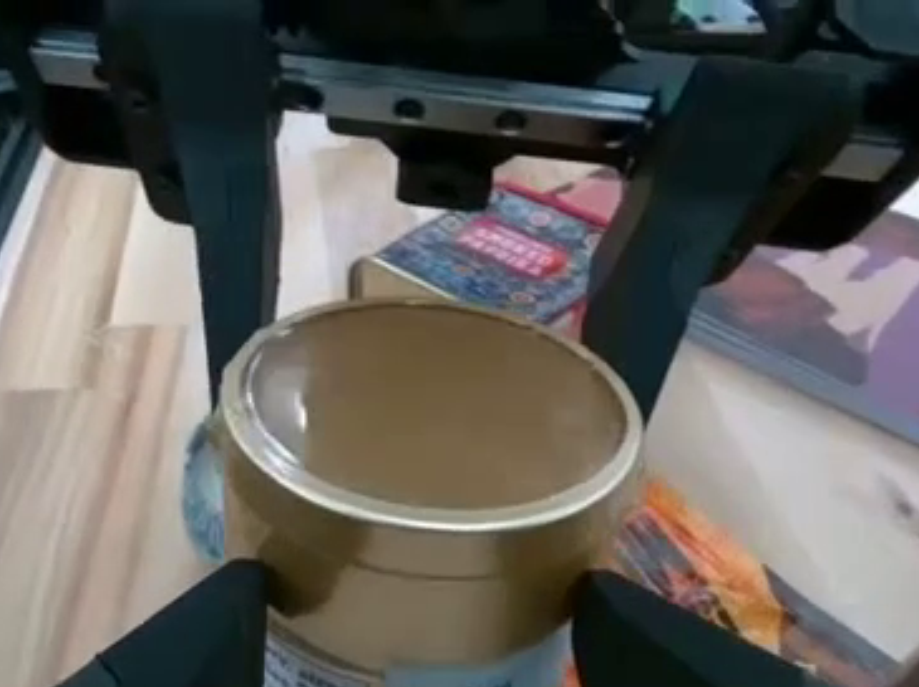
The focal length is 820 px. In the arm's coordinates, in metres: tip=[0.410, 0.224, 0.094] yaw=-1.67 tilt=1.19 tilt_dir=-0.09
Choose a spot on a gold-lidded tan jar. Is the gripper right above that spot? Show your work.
Gold-lidded tan jar: at (431, 429)
Going straight down, the gripper lands at: (427, 596)
Gap right in the image ≈ 0.001 m
Gap up in the image ≈ 0.014 m
Image right, in the arm's axes = (cos(yaw), sin(yaw)) = (cos(-1.67), sin(-1.67)) = (-0.099, -0.995)
Image up, in the arm's axes = (-sin(yaw), cos(yaw)) = (0.995, -0.099)
Move = gap right · image right + gap up · image up = 0.001 · (-0.099, -0.995) + 0.014 · (0.995, -0.099) = (0.014, -0.002) m
New position = tip + move = (0.410, 0.224) + (0.014, -0.002) = (0.424, 0.222) m
Distance to move = √(0.014² + (-0.002)²) = 0.014 m
Lined up (within 0.02 m)? 0.014 < 0.02, so yes
